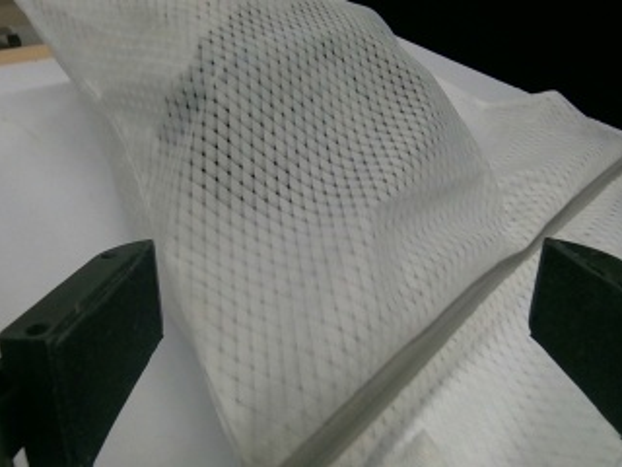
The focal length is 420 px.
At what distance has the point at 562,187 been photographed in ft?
0.94

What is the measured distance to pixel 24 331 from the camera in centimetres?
5.9

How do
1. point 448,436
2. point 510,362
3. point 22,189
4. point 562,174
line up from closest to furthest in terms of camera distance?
point 448,436 < point 510,362 < point 22,189 < point 562,174

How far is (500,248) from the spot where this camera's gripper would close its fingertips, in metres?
0.16

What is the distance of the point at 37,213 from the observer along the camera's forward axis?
0.777 ft

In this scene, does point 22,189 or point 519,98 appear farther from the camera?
point 519,98

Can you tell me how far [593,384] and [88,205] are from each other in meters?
0.25

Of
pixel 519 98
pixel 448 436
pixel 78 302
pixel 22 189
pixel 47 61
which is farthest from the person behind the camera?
pixel 519 98

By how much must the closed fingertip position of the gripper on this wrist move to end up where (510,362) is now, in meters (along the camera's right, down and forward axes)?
(0.088, 0.054, 0.088)

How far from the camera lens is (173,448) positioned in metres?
0.16

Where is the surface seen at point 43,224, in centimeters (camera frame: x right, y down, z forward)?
(-15.0, -0.5, 23.1)

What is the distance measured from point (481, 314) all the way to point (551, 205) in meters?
0.11

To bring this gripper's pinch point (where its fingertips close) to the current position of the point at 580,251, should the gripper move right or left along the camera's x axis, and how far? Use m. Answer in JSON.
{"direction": "right", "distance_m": 0.047}

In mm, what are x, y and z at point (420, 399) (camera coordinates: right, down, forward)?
(47, 71, 181)

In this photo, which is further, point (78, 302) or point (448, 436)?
point (448, 436)

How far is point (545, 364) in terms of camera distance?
0.20 meters

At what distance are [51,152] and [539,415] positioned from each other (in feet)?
1.04

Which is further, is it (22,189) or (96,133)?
(96,133)

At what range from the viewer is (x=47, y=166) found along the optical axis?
0.27m

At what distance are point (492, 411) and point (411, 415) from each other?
0.125 ft

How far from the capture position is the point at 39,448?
6.1cm

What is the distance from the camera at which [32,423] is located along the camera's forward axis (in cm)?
6.0

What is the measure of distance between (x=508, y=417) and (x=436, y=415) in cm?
3.2

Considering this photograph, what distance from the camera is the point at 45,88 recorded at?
1.111 ft

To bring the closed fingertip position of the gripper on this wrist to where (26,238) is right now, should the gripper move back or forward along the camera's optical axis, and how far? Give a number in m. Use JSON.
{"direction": "forward", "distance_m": 0.109}

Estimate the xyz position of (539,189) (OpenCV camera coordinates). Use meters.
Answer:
(0.153, -0.029, 0.285)

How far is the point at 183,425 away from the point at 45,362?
12.2 centimetres
